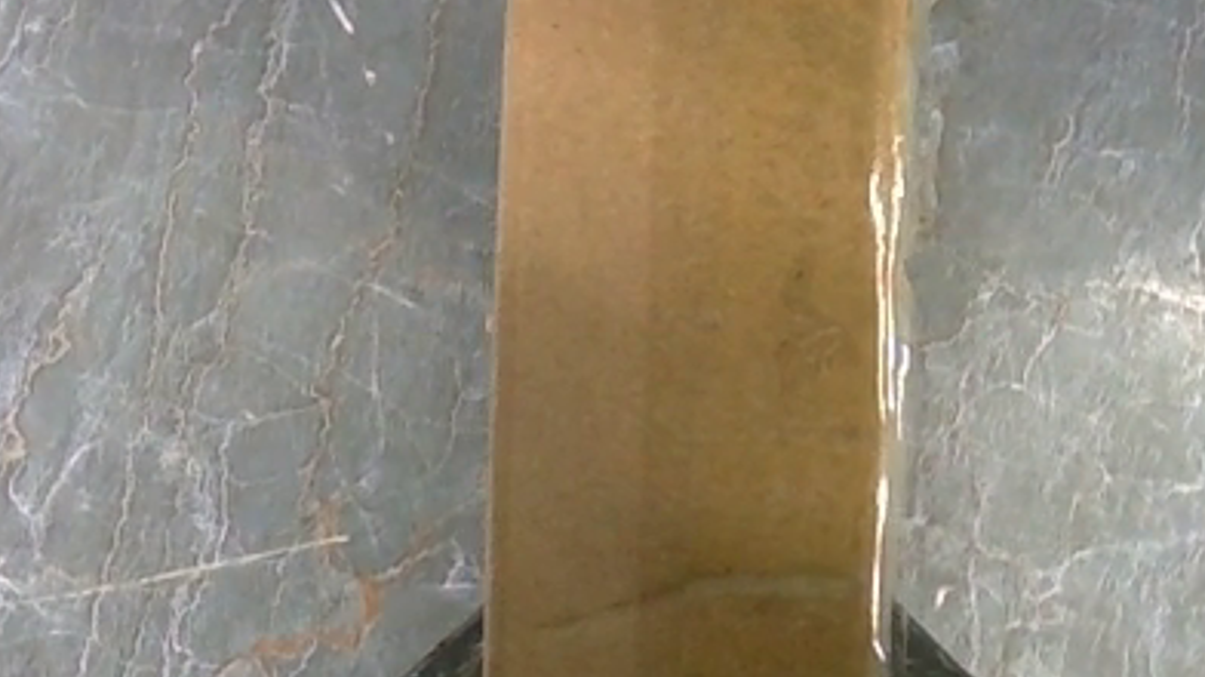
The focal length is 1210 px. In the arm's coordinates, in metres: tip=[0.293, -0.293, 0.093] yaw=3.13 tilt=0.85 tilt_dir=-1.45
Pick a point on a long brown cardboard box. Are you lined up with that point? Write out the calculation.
Long brown cardboard box: at (717, 1)
Spot straight below the gripper: (685, 615)
Gap right in the image ≈ 0.011 m
Gap up in the image ≈ 0.057 m
Image right, in the arm's axes = (cos(yaw), sin(yaw)) = (cos(3.13), sin(3.13)) = (-1.000, 0.012)
Image up, in the arm's axes = (-sin(yaw), cos(yaw)) = (-0.012, -1.000)
Move = gap right × image right + gap up × image up = 0.011 × (-1.000, 0.012) + 0.057 × (-0.012, -1.000) = (-0.012, -0.057) m
Target = tip + move = (0.293, -0.293) + (-0.012, -0.057) = (0.281, -0.350) m
Length of the move = √((-0.012)² + (-0.057)²) = 0.058 m
Lined up (within 0.02 m)? 0.058 ≥ 0.02, so no
